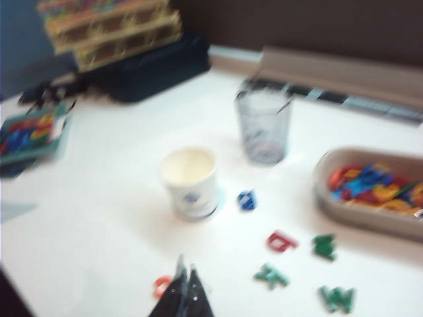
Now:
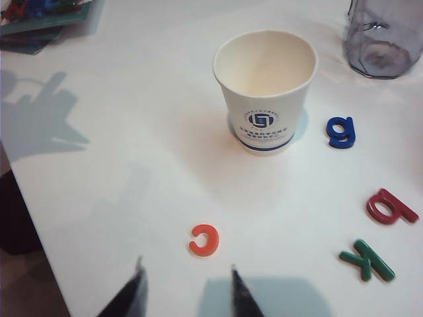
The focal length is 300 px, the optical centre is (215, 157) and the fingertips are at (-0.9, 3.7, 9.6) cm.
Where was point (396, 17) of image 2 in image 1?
[269, 127]
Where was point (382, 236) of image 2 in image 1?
[279, 260]
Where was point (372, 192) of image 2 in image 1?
[270, 233]
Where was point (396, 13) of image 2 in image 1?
[268, 125]
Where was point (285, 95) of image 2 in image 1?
[201, 180]
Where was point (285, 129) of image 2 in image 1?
[208, 201]
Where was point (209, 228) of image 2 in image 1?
[167, 277]
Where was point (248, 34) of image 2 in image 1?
[176, 150]
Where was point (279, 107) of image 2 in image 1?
[200, 188]
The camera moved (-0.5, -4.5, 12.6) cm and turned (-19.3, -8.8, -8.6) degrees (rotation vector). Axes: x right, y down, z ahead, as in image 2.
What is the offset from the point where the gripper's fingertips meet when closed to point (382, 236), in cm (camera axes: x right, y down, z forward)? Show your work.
Same point in image 1: (279, 260)
Lens distortion: small
With the camera's turn undone = (279, 260) rotated by (19.3, 8.8, 8.6) degrees = (315, 169)
Shift in x = 315 - 382 = -67 px
Pixels from centre = 315 - 215 = 100 px
Depth = (focal length × move right - pixels from centre × move ahead) / shift = (300 × (-0.5) - 100 × 12.6) / (-67) = (-150 - 1260) / (-67) = -1410 / (-67) = 21.0 cm
Right of the camera = (x - centre x) × depth / focal length = (382 - 215) × 21.0 / 300 = 11.7 cm
Down from the camera = (y - centre y) × depth / focal length = (236 - 157) × 21.0 / 300 = 5.5 cm
Offset = (right, down, depth) - fingertips = (11.7, 5.5, 21.0) - (-0.9, 3.7, 9.6) = (12.6, 1.8, 11.4) cm
Would the fingertips close on that exact spot? no
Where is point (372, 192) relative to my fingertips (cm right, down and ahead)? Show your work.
Same point in image 1: (270, 233)
Lens distortion: small
With the camera's turn undone = (270, 233) rotated by (19.3, 8.8, 8.6) degrees = (312, 142)
Shift in x = 312 - 372 = -60 px
Pixels from centre = 312 - 215 = 97 px
Depth = (focal length × move right - pixels from centre × move ahead) / shift = (300 × (-0.5) - 97 × 12.6) / (-60) = (-150 - 1222.2) / (-60) = -1372.2 / (-60) = 22.9 cm
Right of the camera = (x - centre x) × depth / focal length = (372 - 215) × 22.9 / 300 = 12.0 cm
Down from the camera = (y - centre y) × depth / focal length = (192 - 157) × 22.9 / 300 = 2.7 cm
Offset = (right, down, depth) - fingertips = (12.0, 2.7, 22.9) - (-0.9, 3.7, 9.6) = (12.9, -1.0, 13.3) cm
Would the fingertips close on that exact spot? no
